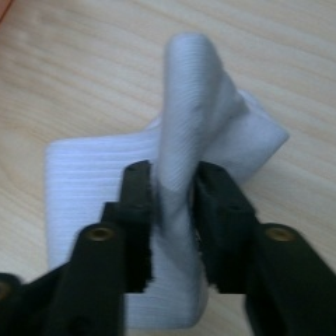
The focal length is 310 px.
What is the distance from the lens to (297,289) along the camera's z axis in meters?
0.056

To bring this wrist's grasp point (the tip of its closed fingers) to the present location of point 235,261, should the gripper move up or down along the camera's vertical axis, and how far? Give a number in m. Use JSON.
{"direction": "down", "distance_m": 0.017}

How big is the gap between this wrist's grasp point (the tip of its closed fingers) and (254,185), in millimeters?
60

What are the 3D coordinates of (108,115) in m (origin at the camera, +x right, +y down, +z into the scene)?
(-0.032, -0.028, 0.161)

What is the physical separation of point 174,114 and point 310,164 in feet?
0.314

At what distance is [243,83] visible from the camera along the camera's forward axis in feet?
0.532

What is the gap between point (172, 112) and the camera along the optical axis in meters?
0.091

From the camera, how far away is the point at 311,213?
0.503 ft

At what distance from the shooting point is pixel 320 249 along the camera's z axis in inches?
5.96

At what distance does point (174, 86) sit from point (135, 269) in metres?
0.052

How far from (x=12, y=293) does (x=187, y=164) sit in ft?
0.190

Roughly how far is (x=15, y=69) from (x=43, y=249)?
102mm

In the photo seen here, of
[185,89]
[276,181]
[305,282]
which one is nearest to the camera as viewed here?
[305,282]

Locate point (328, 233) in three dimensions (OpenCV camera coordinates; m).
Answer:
(0.077, 0.031, 0.152)

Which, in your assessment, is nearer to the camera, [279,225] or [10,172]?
[279,225]

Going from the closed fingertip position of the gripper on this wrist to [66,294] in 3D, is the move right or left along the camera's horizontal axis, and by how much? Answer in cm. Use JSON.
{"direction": "left", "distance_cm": 1.8}

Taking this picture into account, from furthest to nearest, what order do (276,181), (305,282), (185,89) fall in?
1. (276,181)
2. (185,89)
3. (305,282)

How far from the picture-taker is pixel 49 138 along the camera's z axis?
160 millimetres

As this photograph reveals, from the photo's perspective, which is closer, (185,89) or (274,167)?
(185,89)

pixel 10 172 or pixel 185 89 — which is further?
pixel 10 172

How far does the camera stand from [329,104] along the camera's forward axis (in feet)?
0.524

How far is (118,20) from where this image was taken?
6.64 inches

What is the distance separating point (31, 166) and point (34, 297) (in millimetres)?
113

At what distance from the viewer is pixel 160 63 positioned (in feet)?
0.540

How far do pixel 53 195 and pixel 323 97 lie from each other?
14.3 cm

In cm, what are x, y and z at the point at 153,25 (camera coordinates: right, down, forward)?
(-0.8, -7.9, 16.8)

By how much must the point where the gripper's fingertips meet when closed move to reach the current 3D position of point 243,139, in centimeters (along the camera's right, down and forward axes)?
(2.8, -1.7, 0.7)
